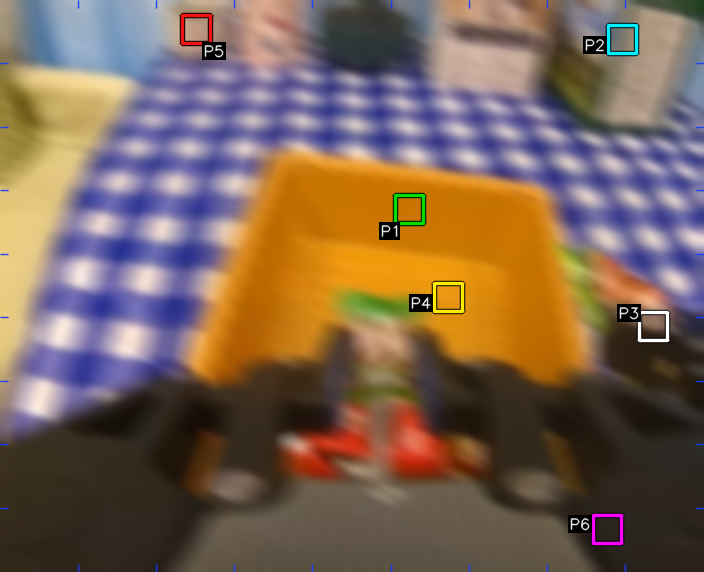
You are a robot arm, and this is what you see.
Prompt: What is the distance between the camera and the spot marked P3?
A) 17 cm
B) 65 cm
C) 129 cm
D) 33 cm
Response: A

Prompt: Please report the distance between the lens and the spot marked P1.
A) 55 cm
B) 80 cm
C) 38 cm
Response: C

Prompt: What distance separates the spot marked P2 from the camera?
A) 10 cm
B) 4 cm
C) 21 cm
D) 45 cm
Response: D

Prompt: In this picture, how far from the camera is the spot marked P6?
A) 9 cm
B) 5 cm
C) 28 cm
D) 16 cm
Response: B

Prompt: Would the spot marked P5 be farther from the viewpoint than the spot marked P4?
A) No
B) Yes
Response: B

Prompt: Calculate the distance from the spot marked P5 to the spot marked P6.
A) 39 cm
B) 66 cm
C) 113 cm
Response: B

